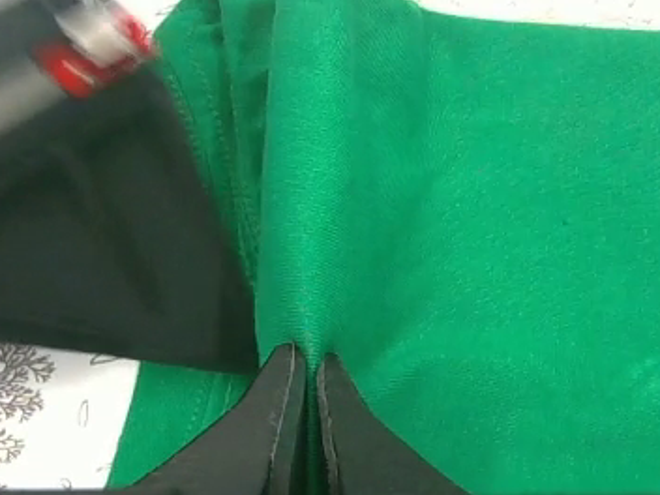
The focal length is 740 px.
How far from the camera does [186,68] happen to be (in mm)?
205

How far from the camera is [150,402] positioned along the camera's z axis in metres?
0.197

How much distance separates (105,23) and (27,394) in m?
0.112

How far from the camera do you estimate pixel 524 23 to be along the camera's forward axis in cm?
21.5

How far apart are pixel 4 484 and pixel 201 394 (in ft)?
0.195

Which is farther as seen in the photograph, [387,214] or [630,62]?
[630,62]

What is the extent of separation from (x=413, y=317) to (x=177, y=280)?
0.066 meters

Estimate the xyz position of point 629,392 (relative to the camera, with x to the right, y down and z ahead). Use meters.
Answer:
(0.084, 0.041, 0.206)

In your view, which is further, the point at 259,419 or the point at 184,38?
the point at 184,38

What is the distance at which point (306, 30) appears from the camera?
170mm

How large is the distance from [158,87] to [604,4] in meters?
0.159

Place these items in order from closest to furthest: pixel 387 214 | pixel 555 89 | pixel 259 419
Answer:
pixel 259 419 → pixel 387 214 → pixel 555 89

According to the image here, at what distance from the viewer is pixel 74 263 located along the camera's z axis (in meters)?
0.151

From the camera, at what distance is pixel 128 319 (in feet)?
0.525

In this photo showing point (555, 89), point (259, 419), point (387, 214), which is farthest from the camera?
point (555, 89)

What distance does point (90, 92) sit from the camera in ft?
0.445

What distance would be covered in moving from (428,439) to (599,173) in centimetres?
8.9

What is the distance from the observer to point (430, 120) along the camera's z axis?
207 mm

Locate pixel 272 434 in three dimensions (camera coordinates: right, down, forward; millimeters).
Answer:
(-8, 25, 97)

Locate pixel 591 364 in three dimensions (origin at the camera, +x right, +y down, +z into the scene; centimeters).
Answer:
(7.3, 3.3, 20.6)

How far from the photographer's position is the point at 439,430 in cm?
19.4

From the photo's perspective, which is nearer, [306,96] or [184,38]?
[306,96]

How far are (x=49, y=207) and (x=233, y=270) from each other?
46 mm
